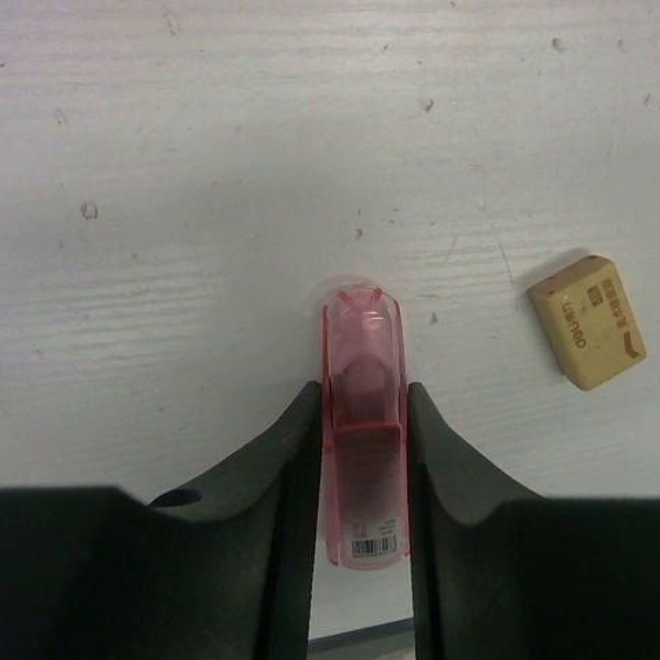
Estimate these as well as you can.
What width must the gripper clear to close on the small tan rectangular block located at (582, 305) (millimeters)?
Close to 23 mm.
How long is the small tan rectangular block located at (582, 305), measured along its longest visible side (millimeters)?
Around 34 mm, longest side.
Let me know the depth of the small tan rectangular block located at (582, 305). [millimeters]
It's about 146 mm away.
